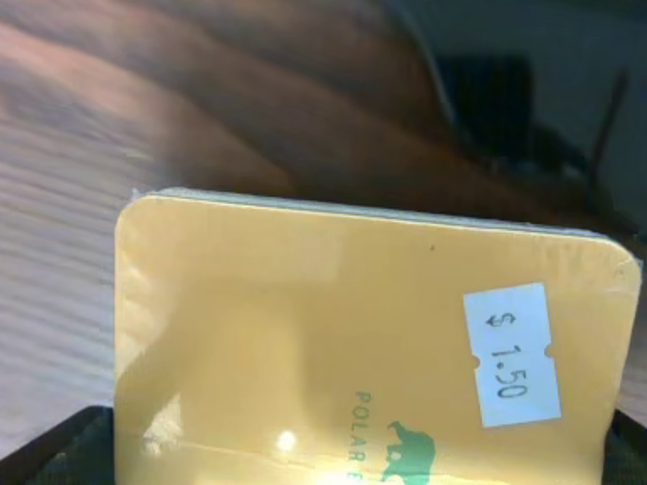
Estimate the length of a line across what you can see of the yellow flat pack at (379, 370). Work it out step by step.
Actual span: about 7.5 cm
Endpoints: (115, 367), (620, 373)
Apparent span = sqrt((620 - 115)^2 + (373 - 367)^2) = 505 px
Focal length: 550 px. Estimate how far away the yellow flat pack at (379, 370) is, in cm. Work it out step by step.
Distance from the camera = focal length * actual span / apparent span = 550 * 7.5 / 505 = 8.2 cm
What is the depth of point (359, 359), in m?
0.081
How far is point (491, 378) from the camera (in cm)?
8.0
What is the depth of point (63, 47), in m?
0.103
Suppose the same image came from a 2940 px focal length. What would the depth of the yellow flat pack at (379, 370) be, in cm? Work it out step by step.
Distance from the camera = focal length * actual span / apparent span = 2940 * 7.5 / 505 = 43.7 cm
